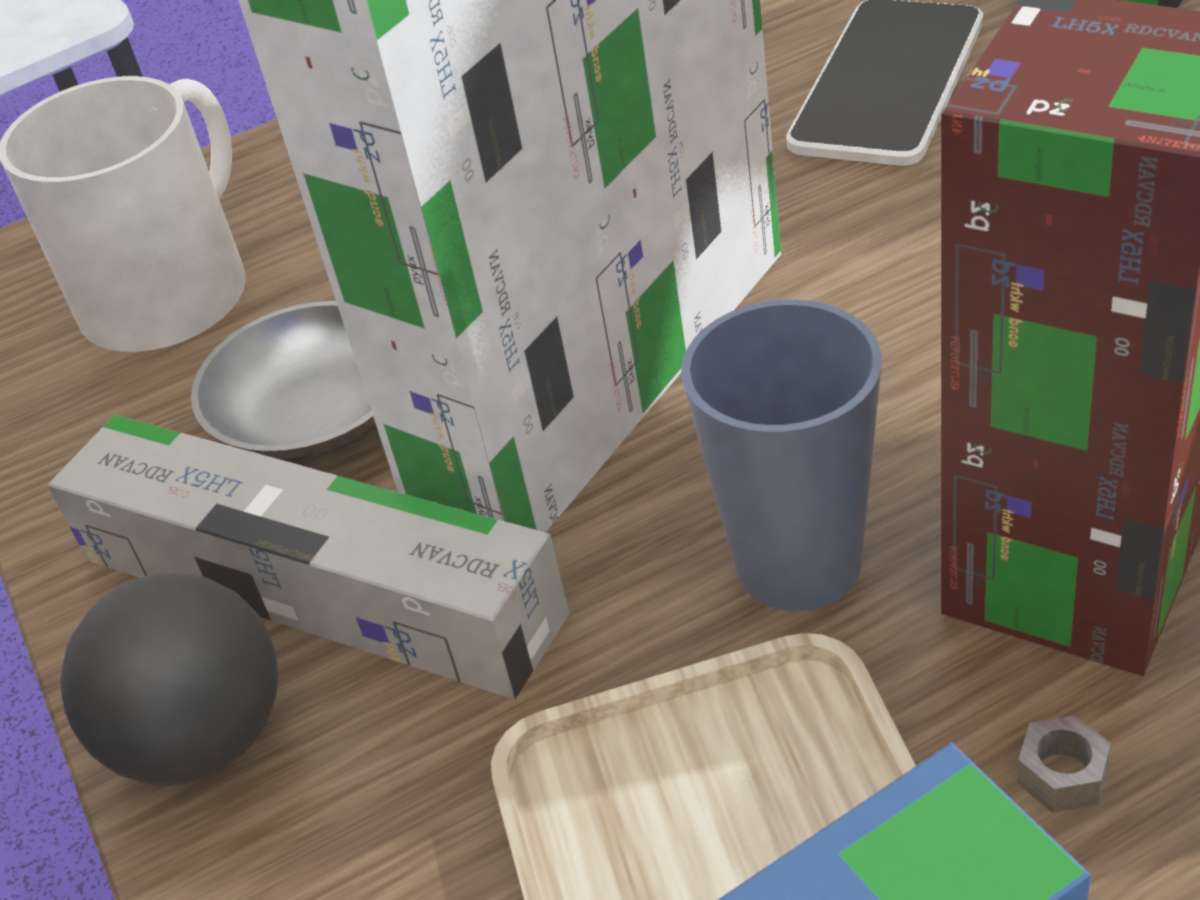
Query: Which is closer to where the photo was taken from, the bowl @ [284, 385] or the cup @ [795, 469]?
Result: The cup
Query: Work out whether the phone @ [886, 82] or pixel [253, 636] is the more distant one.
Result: The phone @ [886, 82]
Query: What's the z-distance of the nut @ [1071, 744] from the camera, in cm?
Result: 53.0 centimeters
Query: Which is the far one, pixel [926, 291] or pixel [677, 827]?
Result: Pixel [926, 291]
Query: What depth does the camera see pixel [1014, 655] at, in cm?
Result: 56.7 centimeters
